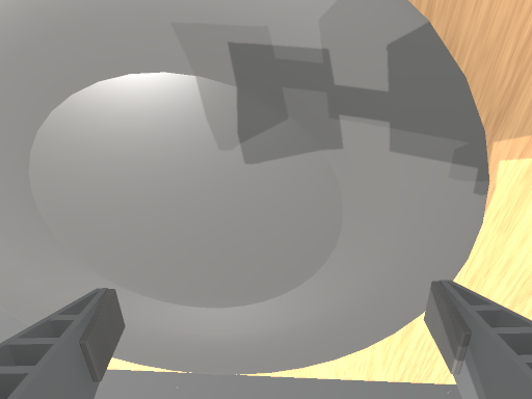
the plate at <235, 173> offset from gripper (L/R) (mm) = left 16
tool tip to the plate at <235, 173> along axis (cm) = 7.2
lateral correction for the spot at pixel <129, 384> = left
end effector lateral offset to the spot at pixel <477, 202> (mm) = right 84
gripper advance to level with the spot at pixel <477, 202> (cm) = 5.0
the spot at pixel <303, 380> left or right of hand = right
